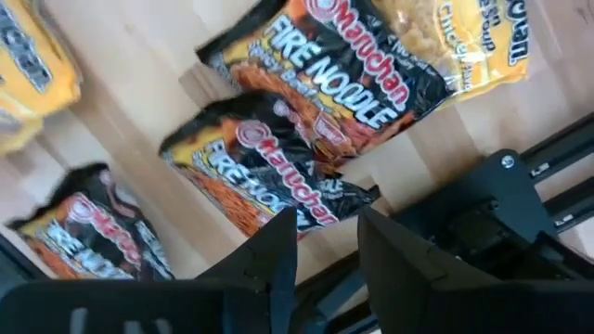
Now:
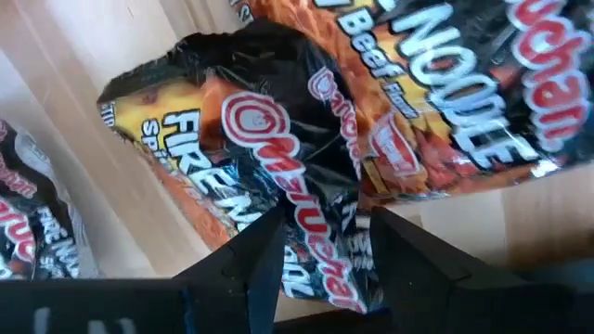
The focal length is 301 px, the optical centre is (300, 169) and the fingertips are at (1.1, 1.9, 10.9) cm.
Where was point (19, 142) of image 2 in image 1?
[117, 188]
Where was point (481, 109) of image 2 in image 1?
[363, 99]
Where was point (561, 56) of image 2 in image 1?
[386, 66]
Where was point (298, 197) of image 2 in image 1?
[283, 167]
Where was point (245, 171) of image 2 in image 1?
[254, 158]
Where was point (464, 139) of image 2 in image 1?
[361, 116]
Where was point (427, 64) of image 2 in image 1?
[328, 85]
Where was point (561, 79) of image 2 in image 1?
[390, 76]
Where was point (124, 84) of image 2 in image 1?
[174, 138]
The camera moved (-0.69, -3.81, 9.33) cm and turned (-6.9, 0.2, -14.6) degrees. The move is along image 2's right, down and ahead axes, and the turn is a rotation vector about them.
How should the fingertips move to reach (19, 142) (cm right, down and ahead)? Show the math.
In image 1: (117, 188)
Lens distortion: small
With the camera's turn undone = (117, 188) rotated by (6.9, -0.2, 14.6) degrees = (120, 105)
Shift in x = 120 - 19 = 101 px
Pixels from centre = 120 - 300 = -180 px
Depth = (focal length * move right - pixels from centre * move ahead) / shift = (301 * (-0.69) - (-180) * 9.33) / 101 = (-207.69 - (-1679.4)) / 101 = 1471.71 / 101 = 14.6 cm
Right of the camera ≈ -13.8 cm
Down from the camera ≈ -1.3 cm
From the fingertips = (right, down, depth) - fingertips = (-13.8, -1.3, 14.6) - (1.1, 1.9, 10.9) = (-14.9, -3.2, 3.7) cm
Would closing now pinch that exact spot? no
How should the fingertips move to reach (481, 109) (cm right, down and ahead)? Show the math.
In image 1: (363, 99)
Lens distortion: small
With the camera's turn undone = (363, 99) rotated by (6.9, -0.2, 14.6) degrees = (385, 79)
Shift in x = 385 - 481 = -96 px
Pixels from centre = 385 - 300 = 85 px
Depth = (focal length * move right - pixels from centre * move ahead) / shift = (301 * (-0.69) - 85 * 9.33) / (-96) = (-207.69 - 793.05) / (-96) = -1000.74 / (-96) = 10.4 cm
Right of the camera = (x - centre x) * depth / focal length = (481 - 300) * 10.4 / 301 = 6.3 cm
Down from the camera = (y - centre y) * depth / focal length = (109 - 169) * 10.4 / 301 = -2.1 cm
From the fingertips = (right, down, depth) - fingertips = (6.3, -2.1, 10.4) - (1.1, 1.9, 10.9) = (5.2, -4.0, -0.5) cm
Would closing now pinch that exact spot? no
